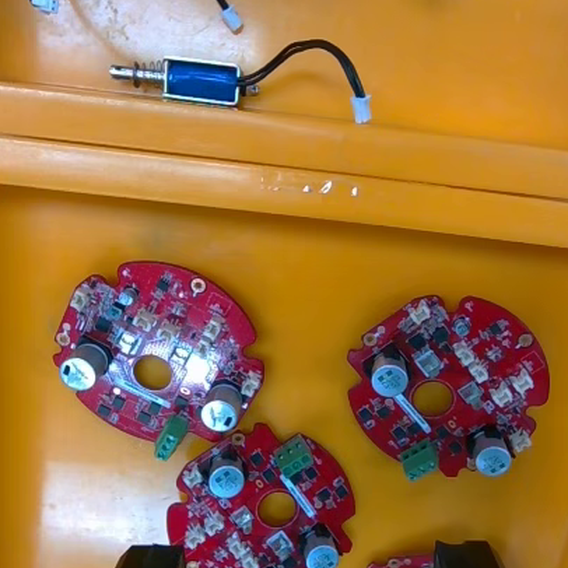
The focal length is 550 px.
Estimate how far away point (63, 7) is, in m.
0.217
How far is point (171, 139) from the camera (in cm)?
17.0
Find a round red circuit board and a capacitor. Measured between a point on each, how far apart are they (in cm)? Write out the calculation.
Round red circuit board: pixel (200, 335), depth ~ 24.1 cm
Capacitor: pixel (221, 409), depth ~ 23.5 cm
Difference across the image ~ 3.3 cm
Depth difference = 24.1 - 23.5 = 0.6 cm
Straight-line distance = sqrt(difference across the image**2 + depth difference**2) = sqrt(3.3**2 + 0.6**2) = 3.4 cm
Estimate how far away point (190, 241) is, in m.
0.242
